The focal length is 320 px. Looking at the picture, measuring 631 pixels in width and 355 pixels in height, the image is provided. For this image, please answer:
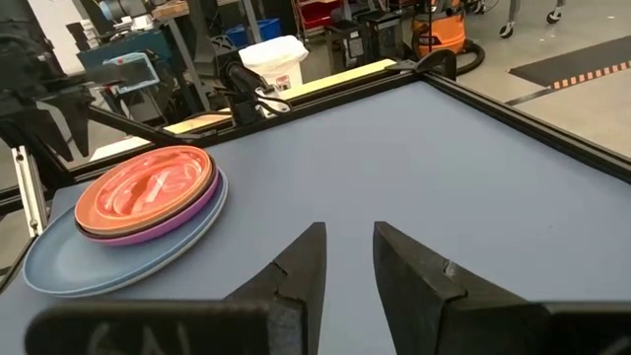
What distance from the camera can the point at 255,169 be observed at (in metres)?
0.498

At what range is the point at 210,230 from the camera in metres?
0.400

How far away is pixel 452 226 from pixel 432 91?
1.155ft

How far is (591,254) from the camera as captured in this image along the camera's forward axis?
0.273 meters

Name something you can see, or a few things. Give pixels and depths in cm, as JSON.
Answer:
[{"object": "purple plate", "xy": [184, 216], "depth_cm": 39.1}]

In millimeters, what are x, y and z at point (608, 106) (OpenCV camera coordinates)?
(1675, -414, 1812)

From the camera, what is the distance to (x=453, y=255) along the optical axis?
0.301m

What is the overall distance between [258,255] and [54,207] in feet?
1.325

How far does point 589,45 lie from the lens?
2.503m

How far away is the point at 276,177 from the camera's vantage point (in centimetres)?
46.9

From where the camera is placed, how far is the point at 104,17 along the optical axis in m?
2.283

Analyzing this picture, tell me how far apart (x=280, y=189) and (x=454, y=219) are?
0.737 ft

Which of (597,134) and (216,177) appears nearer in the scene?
(216,177)

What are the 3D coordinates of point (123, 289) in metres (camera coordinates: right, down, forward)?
(-0.214, 0.122, 0.347)

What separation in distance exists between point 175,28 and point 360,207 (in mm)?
2474

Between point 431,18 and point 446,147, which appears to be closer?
point 446,147

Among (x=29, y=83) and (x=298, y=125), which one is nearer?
(x=29, y=83)

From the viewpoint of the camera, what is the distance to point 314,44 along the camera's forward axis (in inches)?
141.59
